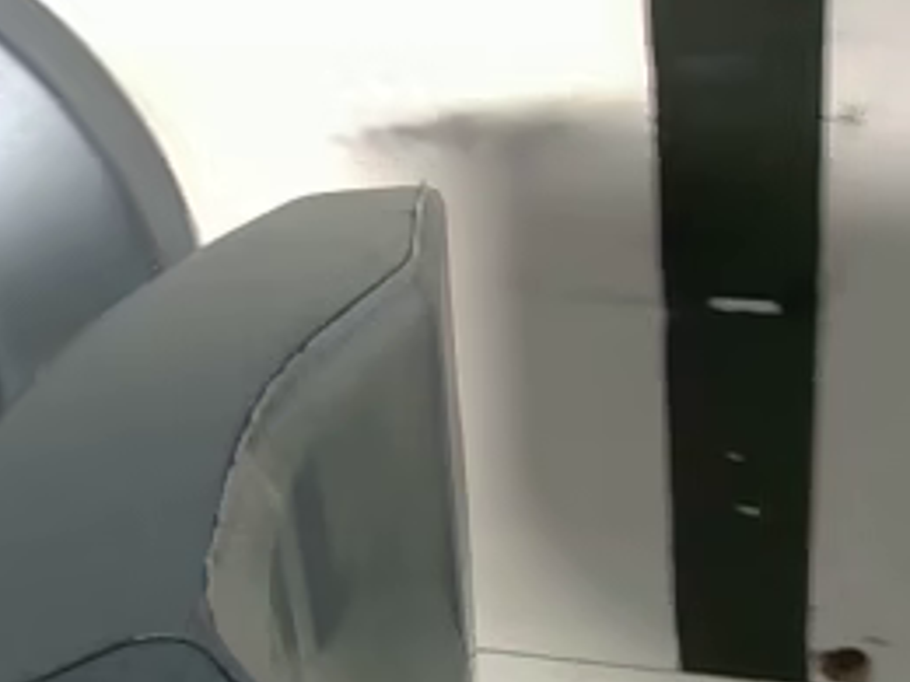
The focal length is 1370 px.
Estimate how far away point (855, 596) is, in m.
0.20
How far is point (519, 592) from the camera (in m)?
0.21
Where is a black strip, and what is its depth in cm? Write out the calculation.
Position in the image: (736, 117)
Edges: (656, 134), (824, 134)
Apparent size = 824 − 656 = 168 px
True size ≈ 1.9 cm
Distance = focal length × true size / apparent size = 1370 × 1.9 / 168 = 15.5 cm
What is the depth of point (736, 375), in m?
0.18
